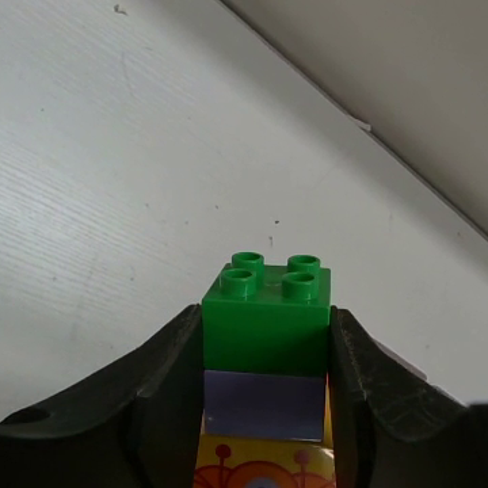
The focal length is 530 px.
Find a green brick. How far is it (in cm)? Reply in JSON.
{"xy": [265, 312], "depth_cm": 13.1}
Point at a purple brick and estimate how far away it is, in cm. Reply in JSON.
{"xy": [247, 404], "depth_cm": 13.8}
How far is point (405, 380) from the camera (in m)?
0.092
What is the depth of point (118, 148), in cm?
41.8
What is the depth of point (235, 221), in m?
0.484
